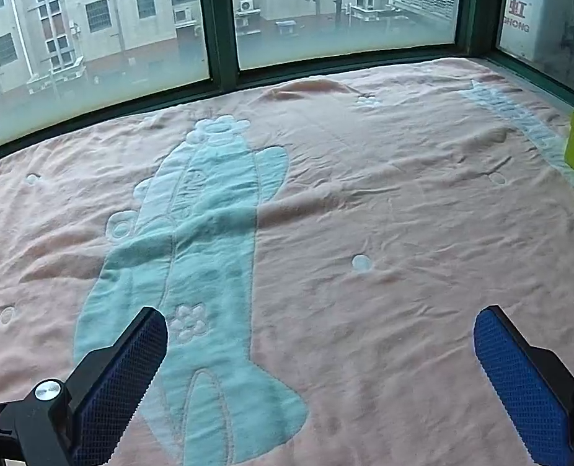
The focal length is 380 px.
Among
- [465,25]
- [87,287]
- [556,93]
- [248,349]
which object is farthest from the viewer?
[465,25]

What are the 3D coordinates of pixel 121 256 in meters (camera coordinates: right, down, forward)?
(-0.179, 0.027, 0.386)

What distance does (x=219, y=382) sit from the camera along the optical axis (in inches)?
11.14

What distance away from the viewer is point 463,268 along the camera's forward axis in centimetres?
33.9

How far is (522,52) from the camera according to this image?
2.919 feet

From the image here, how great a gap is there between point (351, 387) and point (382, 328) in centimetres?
6.0

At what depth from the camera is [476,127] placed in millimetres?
529

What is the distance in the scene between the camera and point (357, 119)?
0.563 metres

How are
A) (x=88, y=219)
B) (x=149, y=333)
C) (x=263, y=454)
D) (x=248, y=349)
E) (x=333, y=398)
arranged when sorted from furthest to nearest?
(x=88, y=219), (x=248, y=349), (x=333, y=398), (x=263, y=454), (x=149, y=333)

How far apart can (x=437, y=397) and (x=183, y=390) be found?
196 mm

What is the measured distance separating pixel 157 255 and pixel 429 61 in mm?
720

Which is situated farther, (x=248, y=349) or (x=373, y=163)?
(x=373, y=163)

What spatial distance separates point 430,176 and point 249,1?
469mm

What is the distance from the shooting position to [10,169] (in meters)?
0.542

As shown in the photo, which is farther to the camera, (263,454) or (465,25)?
(465,25)

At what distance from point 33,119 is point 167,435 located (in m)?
0.658

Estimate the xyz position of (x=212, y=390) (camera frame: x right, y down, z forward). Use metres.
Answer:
(-0.060, 0.124, 0.277)

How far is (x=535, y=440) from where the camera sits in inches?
2.58

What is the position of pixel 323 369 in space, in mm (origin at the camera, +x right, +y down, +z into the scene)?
(27, 107, 283)

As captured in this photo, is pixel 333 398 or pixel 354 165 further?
pixel 354 165

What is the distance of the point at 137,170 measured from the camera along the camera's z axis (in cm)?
50.8

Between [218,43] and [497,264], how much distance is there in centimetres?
58.0

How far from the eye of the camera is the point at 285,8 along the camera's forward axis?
25.40 inches
